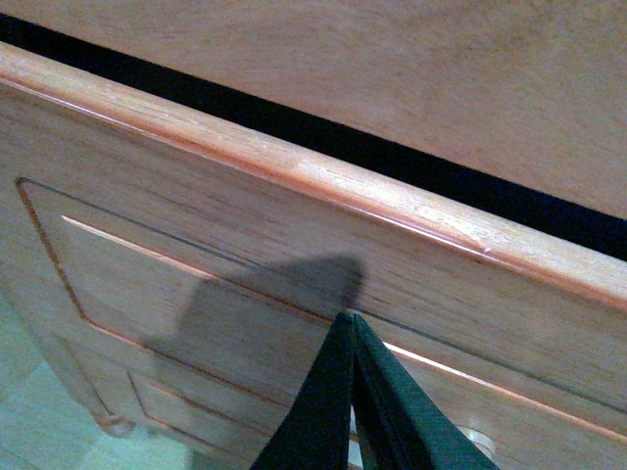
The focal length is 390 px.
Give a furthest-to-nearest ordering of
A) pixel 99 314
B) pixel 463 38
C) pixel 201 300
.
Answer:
pixel 99 314 → pixel 201 300 → pixel 463 38

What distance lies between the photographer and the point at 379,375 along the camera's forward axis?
7.6 cm

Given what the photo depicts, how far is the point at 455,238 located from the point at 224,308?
77 millimetres

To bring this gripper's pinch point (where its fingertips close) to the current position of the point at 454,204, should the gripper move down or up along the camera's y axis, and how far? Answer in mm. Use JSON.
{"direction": "up", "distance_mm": 30}

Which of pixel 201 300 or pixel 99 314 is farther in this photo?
pixel 99 314

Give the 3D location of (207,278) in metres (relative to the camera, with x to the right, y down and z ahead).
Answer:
(-0.032, 0.012, 0.117)

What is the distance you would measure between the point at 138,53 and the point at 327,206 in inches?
2.18

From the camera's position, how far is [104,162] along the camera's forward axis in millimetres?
96

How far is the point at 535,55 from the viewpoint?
0.066 m

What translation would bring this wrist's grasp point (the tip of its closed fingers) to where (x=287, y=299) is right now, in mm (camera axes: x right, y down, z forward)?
(-15, -6, 10)

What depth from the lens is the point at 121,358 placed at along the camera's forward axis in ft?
0.613

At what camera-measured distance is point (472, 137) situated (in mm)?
77

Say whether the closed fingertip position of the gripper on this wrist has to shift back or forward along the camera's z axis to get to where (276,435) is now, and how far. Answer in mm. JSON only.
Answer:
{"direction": "back", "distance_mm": 38}

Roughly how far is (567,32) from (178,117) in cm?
7.6

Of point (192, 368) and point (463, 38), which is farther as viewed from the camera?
point (192, 368)

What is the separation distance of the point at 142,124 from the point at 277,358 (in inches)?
3.43

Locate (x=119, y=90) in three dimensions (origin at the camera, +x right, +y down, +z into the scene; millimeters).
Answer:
(-45, -34, 89)

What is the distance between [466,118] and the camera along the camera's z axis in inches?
2.97

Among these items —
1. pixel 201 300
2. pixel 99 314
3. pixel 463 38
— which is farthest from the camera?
pixel 99 314

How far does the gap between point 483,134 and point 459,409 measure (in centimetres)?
8.4

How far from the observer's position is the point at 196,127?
8.6cm

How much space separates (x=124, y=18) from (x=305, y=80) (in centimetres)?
4.3

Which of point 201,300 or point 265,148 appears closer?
point 265,148

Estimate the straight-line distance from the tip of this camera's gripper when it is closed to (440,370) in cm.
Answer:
3.1

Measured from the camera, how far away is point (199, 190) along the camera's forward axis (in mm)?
92

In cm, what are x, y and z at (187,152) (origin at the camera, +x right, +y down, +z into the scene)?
(-2.8, -1.9, 8.5)

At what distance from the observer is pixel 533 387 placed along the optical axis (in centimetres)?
10.0
